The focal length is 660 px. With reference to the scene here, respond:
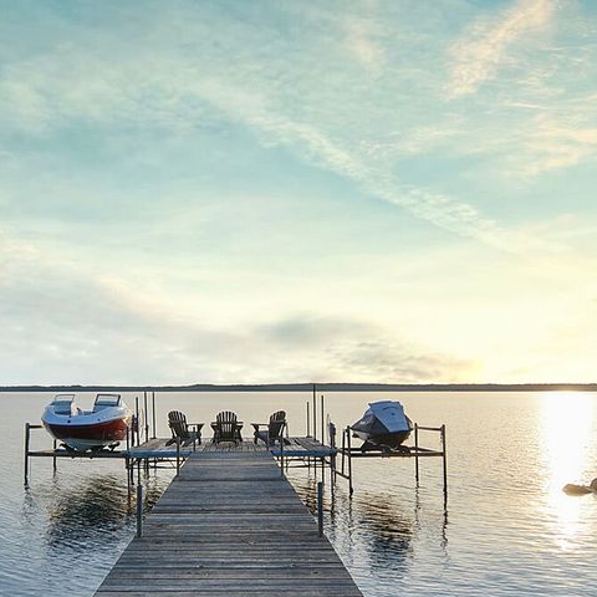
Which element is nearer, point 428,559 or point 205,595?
point 205,595

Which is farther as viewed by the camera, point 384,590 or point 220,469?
point 220,469

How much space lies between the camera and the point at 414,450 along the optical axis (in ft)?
115

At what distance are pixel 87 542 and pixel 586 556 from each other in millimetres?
17565

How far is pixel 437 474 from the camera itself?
1837 inches

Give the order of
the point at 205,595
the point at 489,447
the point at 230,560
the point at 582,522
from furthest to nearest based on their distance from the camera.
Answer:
1. the point at 489,447
2. the point at 582,522
3. the point at 230,560
4. the point at 205,595

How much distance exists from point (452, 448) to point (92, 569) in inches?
2160

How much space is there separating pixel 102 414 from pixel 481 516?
804 inches

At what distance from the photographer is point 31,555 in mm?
20810

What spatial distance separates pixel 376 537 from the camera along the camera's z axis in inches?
1012

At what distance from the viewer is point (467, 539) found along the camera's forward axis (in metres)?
25.6

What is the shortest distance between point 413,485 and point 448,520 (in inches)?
448

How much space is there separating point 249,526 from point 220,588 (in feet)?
14.6

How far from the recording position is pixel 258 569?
10.8 meters

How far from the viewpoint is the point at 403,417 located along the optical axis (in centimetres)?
3619

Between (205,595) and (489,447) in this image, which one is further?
(489,447)

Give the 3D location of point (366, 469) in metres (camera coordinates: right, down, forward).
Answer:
(4.92, 12.86, 49.09)

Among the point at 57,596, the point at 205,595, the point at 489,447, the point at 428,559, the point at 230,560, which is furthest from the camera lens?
the point at 489,447

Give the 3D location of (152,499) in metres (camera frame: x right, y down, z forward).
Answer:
(-7.54, 10.49, 32.81)

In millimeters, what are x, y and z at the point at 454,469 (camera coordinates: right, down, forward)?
(11330, 12834, 49678)

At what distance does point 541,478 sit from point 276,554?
37936 mm

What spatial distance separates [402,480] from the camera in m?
43.2

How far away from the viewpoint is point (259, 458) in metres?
27.0
